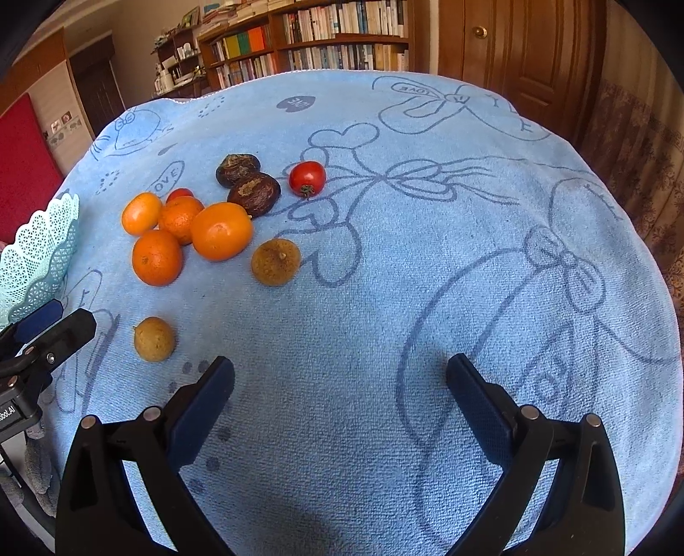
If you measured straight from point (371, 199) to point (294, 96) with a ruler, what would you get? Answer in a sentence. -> The straight-line distance between point (371, 199) and point (294, 96) is 32.1 cm.
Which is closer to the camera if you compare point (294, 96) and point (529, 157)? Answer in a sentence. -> Looking at point (294, 96) and point (529, 157), what sits nearer the lens is point (529, 157).
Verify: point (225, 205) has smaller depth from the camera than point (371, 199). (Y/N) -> Y.
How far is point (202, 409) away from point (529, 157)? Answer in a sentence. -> The distance of point (202, 409) from point (529, 157) is about 34.2 cm.
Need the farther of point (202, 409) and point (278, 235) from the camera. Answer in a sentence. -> Between point (202, 409) and point (278, 235), the object deeper in the scene is point (278, 235).
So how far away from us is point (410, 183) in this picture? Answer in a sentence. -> Point (410, 183) is at a depth of 19.2 cm.
